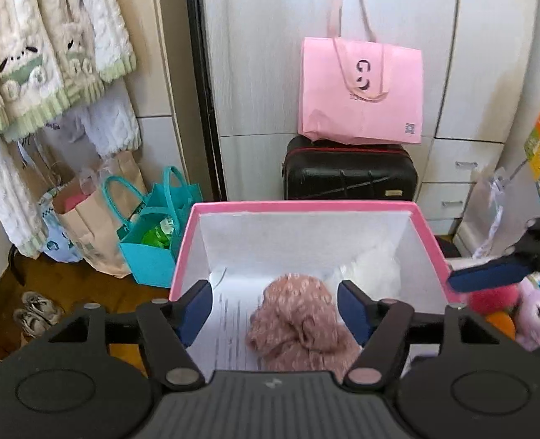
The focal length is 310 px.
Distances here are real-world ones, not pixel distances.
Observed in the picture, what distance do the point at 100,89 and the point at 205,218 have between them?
2.288 feet

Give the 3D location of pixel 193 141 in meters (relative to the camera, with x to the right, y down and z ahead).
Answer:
(-0.282, -0.288, 1.104)

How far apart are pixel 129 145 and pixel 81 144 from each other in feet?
0.825

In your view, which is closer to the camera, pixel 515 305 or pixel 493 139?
pixel 515 305

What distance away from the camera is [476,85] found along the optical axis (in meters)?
0.752

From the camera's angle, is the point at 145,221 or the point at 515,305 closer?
the point at 515,305

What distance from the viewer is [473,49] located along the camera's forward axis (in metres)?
0.675

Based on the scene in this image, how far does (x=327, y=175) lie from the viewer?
738mm

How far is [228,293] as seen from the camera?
1.033 ft

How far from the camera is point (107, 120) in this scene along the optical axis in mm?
855

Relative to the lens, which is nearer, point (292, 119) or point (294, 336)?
point (294, 336)

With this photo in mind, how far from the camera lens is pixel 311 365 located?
0.757 feet

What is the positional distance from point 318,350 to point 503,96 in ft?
3.433

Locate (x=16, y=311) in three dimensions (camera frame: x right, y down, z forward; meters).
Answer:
(-1.027, 0.379, 0.909)

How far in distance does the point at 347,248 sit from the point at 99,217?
2.542 feet

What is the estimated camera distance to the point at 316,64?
2.228 feet

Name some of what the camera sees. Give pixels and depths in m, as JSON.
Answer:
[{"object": "pink-rimmed white box", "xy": [302, 205], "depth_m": 0.266}, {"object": "hanging cream sweater", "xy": [27, 48], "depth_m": 0.428}, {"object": "black suitcase", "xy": [352, 173], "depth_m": 0.734}, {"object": "pink tote bag", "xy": [360, 90], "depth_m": 0.688}, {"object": "crumpled dusty-pink patterned cloth", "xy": [302, 323], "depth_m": 0.244}]

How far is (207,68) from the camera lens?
780 mm
